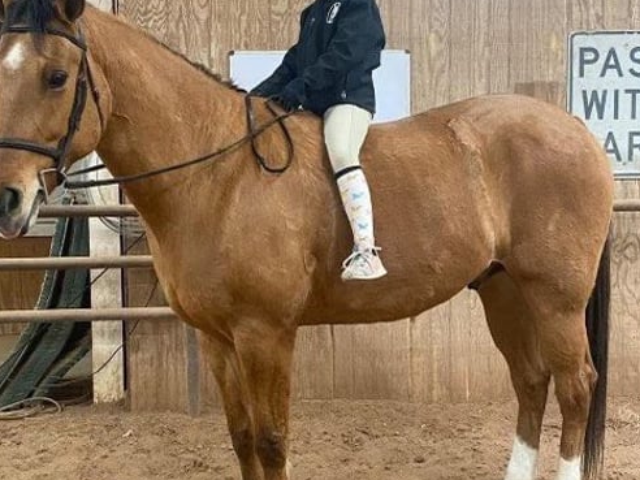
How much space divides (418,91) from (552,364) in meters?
1.79

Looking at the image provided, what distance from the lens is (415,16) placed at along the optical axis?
157 inches

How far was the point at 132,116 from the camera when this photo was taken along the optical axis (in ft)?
7.57

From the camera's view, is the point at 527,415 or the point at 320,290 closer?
the point at 320,290

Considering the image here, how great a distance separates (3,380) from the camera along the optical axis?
4.05 metres

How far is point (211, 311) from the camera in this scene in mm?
2337

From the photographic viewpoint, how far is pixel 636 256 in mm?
4264

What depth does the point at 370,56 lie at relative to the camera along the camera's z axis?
8.30 ft

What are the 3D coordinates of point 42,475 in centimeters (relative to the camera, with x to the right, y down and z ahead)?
(-128, 109, 325)

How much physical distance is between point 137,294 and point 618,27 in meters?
3.10

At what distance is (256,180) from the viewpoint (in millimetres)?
2426

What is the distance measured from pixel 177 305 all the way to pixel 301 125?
0.79 meters

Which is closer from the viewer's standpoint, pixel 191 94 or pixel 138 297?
pixel 191 94

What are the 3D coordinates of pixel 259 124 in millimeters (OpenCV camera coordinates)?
(-215, -409, 2523)

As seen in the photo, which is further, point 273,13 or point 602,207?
point 273,13

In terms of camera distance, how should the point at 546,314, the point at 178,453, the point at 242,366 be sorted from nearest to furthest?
the point at 242,366 < the point at 546,314 < the point at 178,453

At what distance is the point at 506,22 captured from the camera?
4.04 m

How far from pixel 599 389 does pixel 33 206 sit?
7.80 feet

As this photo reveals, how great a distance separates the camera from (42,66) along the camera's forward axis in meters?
2.01

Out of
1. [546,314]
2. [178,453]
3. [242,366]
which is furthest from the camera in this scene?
[178,453]

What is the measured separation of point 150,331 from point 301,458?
46.0 inches

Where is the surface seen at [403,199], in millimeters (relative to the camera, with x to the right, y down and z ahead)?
(307, -148, 2654)

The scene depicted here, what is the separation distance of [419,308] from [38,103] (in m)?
1.56
